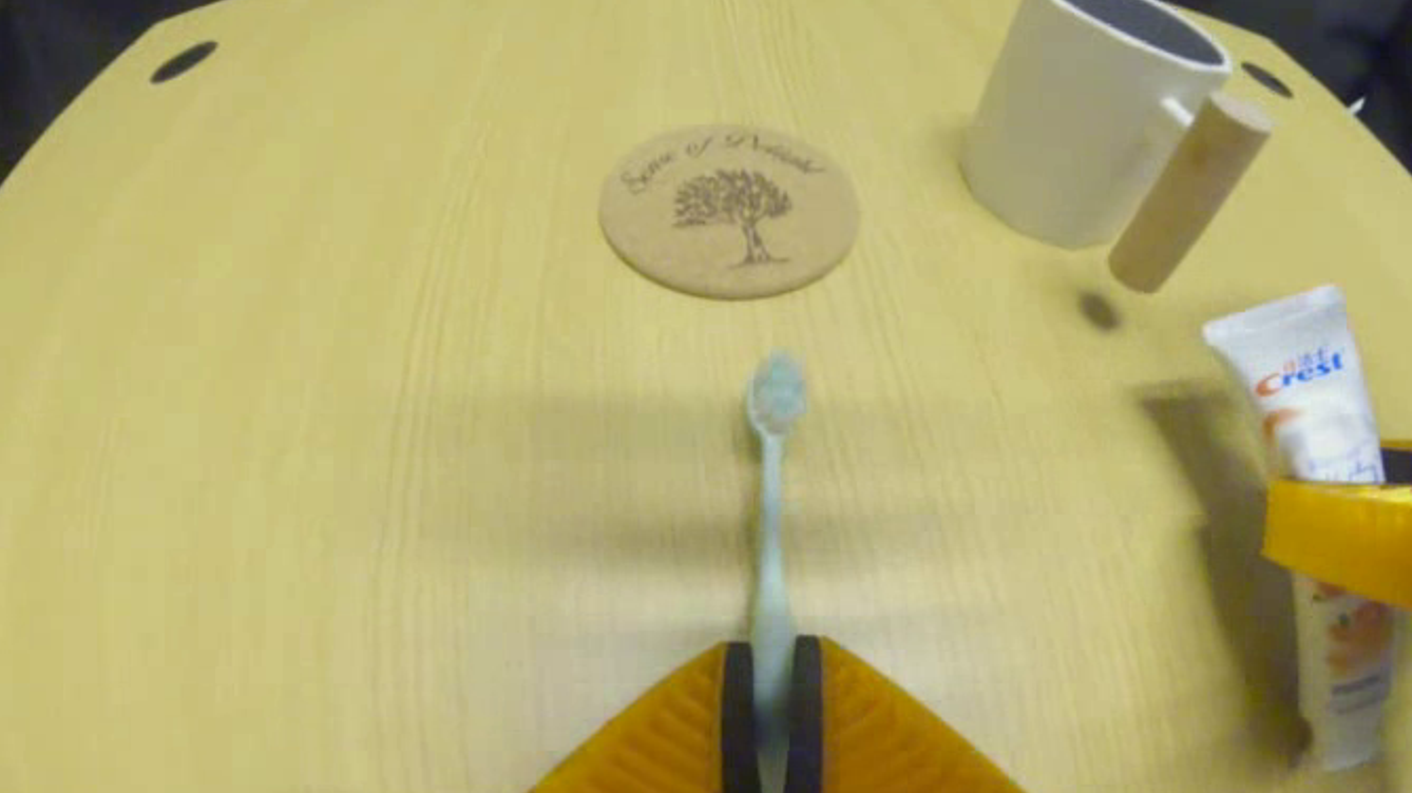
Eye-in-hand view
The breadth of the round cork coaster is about 9 centimeters.
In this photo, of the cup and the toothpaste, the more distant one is the cup.
